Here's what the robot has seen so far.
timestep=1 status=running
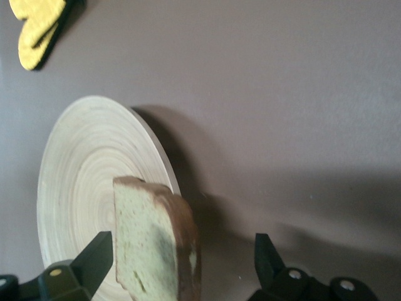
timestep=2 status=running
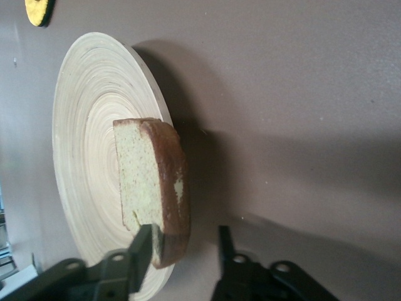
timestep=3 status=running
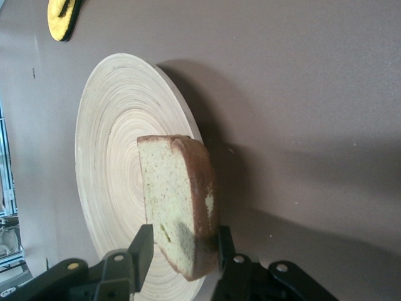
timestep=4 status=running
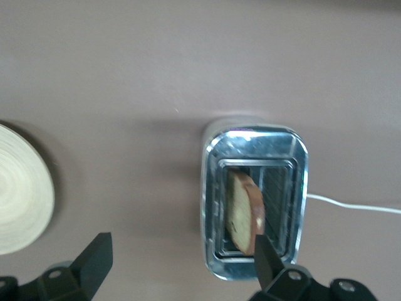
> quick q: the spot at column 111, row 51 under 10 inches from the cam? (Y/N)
N
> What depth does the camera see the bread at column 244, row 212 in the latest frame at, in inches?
12.8 inches
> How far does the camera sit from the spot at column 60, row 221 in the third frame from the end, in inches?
21.7 inches
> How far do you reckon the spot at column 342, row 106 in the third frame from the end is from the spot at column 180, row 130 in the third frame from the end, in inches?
5.5 inches
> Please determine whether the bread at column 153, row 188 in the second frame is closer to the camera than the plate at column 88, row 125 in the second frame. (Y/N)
Y
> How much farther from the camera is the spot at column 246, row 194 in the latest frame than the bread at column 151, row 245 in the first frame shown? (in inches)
4.9 inches
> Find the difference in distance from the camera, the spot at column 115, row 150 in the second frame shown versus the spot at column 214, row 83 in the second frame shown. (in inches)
4.2 inches
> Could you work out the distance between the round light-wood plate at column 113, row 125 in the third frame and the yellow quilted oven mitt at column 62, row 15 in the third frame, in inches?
10.6 inches
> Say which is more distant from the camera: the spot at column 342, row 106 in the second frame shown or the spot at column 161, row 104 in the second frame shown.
the spot at column 161, row 104 in the second frame shown
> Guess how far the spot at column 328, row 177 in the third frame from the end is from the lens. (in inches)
5.8 inches
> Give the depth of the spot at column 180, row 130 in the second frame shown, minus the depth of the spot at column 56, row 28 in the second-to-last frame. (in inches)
-9.1 inches
